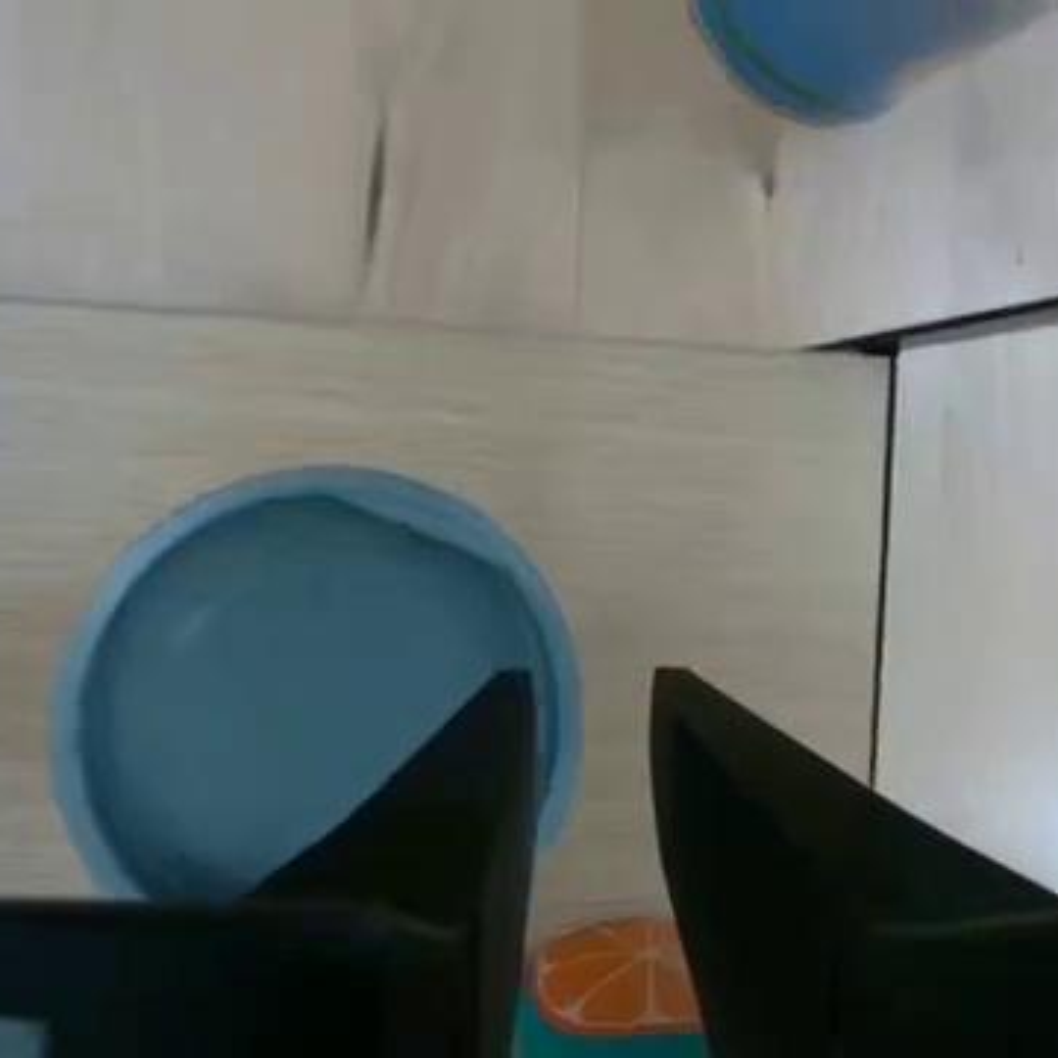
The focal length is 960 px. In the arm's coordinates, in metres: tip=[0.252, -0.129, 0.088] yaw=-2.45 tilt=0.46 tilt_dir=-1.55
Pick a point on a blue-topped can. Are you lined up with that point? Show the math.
Blue-topped can: pixel (827, 57)
Going straight down, the gripper lands at: (419, 636)
Gap right in the image ~ 0.076 m
Gap up in the image ~ 0.115 m
Image right, in the arm's axes = (cos(yaw), sin(yaw)) = (cos(-2.45), sin(-2.45)) = (-0.770, -0.638)
Image up, in the arm's axes = (-sin(yaw), cos(yaw)) = (0.638, -0.770)
Move = gap right * image right + gap up * image up = 0.076 * (-0.770, -0.638) + 0.115 * (0.638, -0.770) = (0.015, -0.137) m
New position = tip + move = (0.252, -0.129) + (0.015, -0.137) = (0.267, -0.266) m
Distance to move = sqrt(0.015**2 + (-0.137)**2) = 0.138 m
Lined up (within 0.02 m)? 0.138 >= 0.02, so no
